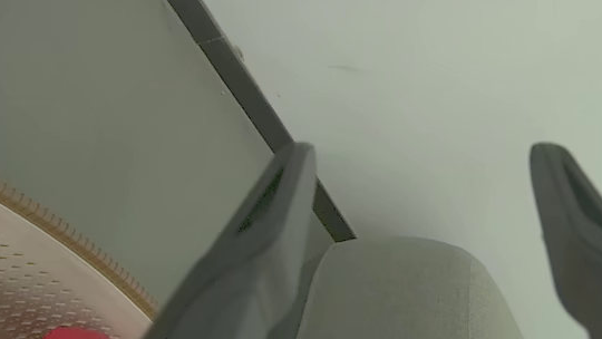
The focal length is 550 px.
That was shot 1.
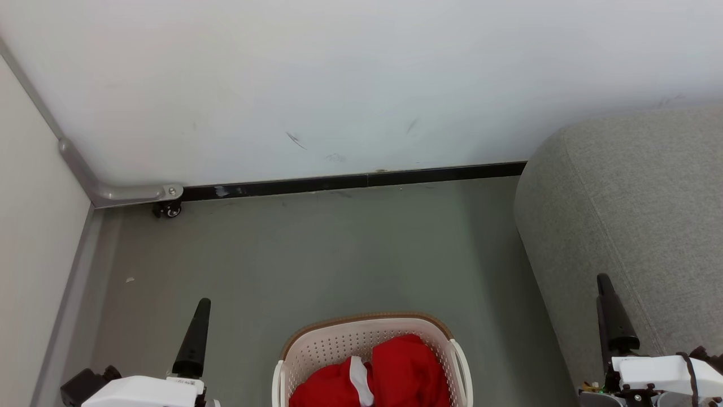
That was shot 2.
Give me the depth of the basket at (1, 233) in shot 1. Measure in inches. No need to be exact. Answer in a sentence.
I'd say 17 inches.

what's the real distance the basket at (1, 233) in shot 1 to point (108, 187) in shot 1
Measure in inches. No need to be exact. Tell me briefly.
10 inches

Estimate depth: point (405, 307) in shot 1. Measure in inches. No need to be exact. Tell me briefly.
28 inches or so.

